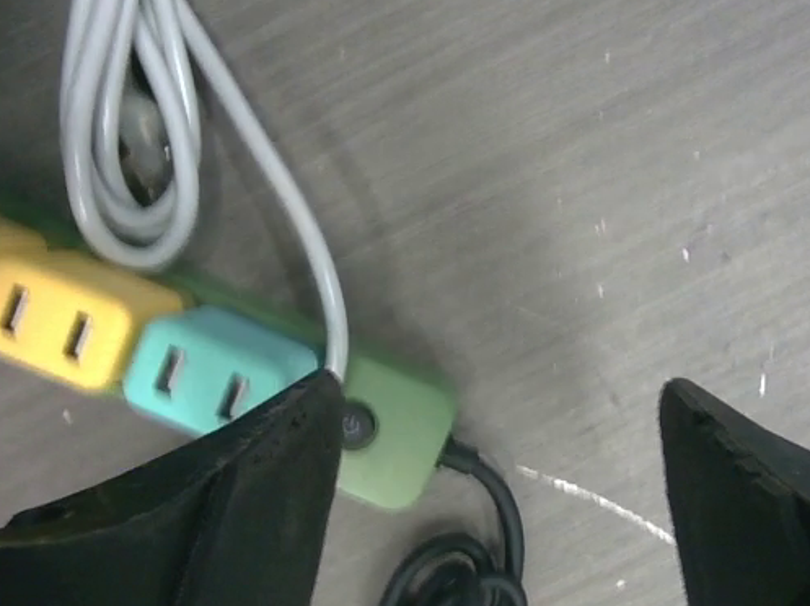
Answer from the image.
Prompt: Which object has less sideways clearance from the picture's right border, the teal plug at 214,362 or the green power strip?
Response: the green power strip

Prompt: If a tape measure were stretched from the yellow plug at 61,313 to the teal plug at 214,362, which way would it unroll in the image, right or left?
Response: right

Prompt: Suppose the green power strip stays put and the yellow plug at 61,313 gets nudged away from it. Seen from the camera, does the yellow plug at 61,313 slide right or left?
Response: left

